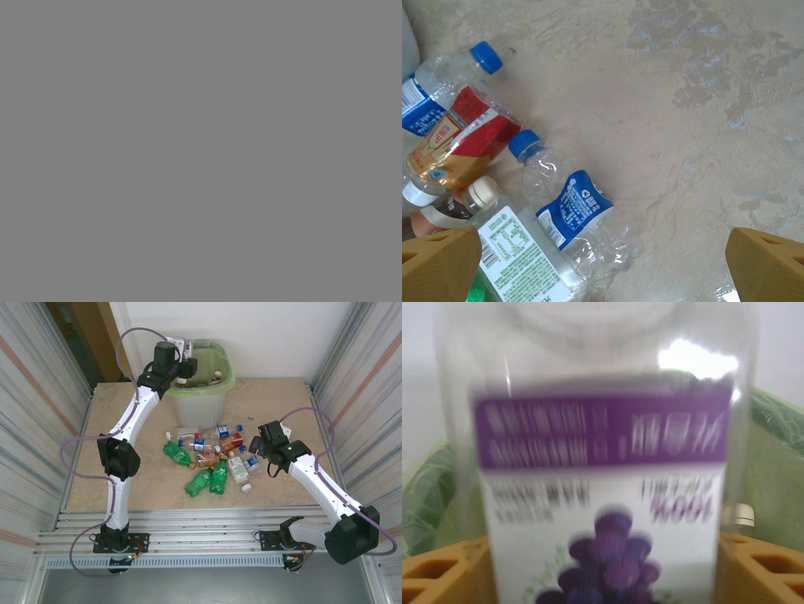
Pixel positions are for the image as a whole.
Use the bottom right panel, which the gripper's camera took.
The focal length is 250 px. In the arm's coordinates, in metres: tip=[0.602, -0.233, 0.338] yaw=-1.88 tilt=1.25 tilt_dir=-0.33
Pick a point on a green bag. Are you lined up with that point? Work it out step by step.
Green bag: at (773, 459)
Where the gripper would land if lowered vertically: (602, 541)
Offset right in the image ≈ 0.124 m
Offset up in the image ≈ 0.078 m
Image right, in the arm's axes = (cos(yaw), sin(yaw)) = (cos(-1.88), sin(-1.88)) = (-0.304, -0.953)
Image up, in the arm's axes = (-sin(yaw), cos(yaw)) = (0.953, -0.304)
Move = offset right × image right + offset up × image up = 0.124 × (-0.304, -0.953) + 0.078 × (0.953, -0.304) = (0.037, -0.142) m
Target = tip + move = (0.602, -0.233) + (0.037, -0.142) = (0.639, -0.375) m
Distance to move = √(0.037² + (-0.142)²) = 0.147 m
Lined up (within 0.02 m)? 0.147 ≥ 0.02, so no
